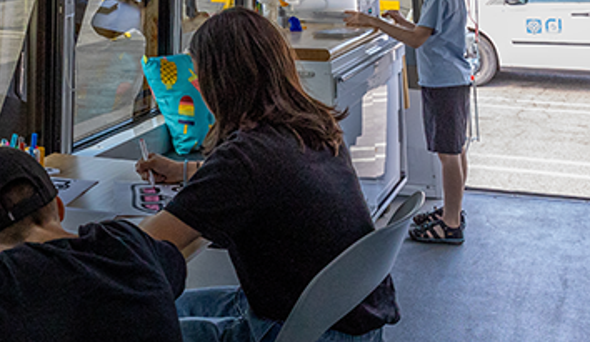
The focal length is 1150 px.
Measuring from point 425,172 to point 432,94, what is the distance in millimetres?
1064

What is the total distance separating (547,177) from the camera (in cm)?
711

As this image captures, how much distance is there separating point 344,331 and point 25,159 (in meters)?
0.81

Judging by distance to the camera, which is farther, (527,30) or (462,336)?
(527,30)

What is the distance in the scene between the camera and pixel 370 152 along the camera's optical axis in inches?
226

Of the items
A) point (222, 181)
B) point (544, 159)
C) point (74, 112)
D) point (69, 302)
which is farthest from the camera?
point (544, 159)

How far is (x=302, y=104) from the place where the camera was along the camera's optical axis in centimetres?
259

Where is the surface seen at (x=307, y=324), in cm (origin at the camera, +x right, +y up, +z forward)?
(2, -26, 193)

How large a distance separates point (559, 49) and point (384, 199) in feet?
15.6

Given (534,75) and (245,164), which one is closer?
(245,164)

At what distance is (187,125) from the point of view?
15.4ft

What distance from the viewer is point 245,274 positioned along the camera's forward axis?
2.49 meters

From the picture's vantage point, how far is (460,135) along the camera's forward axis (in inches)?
220

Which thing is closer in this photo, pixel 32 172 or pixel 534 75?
pixel 32 172

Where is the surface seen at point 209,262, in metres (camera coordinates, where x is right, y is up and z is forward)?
(-0.32, -0.34, 4.29)

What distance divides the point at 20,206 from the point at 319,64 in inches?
118

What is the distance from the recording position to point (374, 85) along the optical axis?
5.55 meters

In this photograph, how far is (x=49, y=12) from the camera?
3.87 meters

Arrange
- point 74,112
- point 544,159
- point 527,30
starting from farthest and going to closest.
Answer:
point 527,30
point 544,159
point 74,112

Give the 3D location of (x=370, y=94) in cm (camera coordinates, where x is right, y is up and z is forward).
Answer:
(36, 37, 568)

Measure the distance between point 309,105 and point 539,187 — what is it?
445cm

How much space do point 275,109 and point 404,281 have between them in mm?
2542

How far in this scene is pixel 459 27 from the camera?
5.55 meters
